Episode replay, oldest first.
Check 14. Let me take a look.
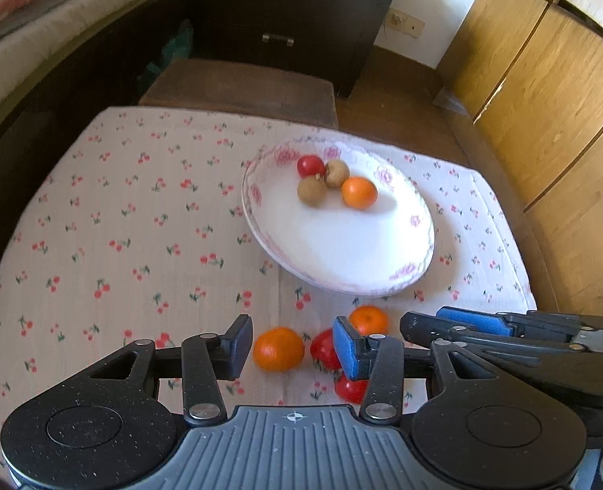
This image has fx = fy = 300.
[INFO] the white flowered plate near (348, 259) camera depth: 10 inches
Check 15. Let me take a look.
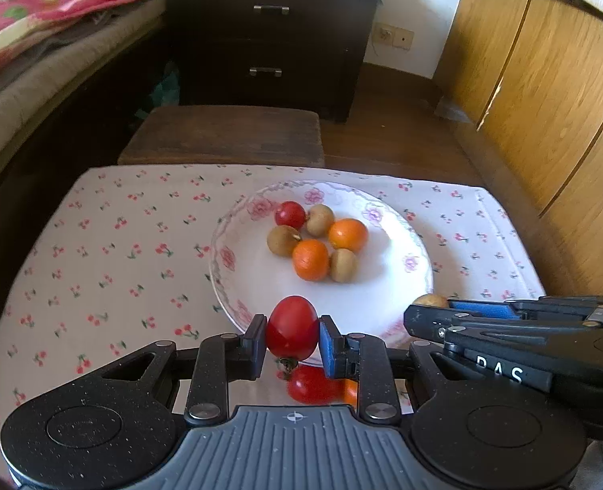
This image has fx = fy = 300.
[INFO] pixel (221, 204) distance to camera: 12 inches
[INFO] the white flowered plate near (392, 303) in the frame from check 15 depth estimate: 10 inches
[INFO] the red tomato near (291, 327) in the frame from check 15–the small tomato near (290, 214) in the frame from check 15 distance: 6 inches
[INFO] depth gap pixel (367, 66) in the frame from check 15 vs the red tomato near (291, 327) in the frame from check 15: 38 inches
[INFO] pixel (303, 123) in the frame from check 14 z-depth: 15 inches
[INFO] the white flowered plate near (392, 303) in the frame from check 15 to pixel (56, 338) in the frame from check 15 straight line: 12 inches
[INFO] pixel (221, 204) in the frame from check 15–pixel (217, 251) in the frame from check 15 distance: 4 inches
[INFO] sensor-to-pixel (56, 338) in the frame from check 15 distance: 7 inches
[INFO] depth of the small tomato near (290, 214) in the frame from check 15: 11 inches
